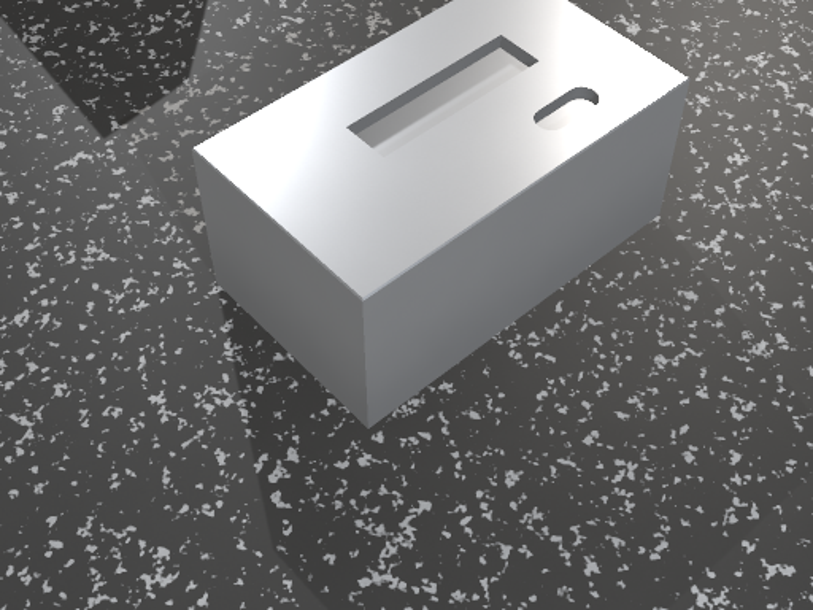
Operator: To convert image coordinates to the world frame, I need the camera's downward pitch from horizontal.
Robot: about 51 deg
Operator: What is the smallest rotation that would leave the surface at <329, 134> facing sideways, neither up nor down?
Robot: about 90 deg
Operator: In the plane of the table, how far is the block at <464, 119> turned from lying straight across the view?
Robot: about 42 deg
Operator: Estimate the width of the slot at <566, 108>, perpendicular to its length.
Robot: about 0.01 metres
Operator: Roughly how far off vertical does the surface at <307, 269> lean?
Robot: about 0 deg
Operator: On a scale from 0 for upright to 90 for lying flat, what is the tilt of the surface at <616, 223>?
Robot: about 0 deg
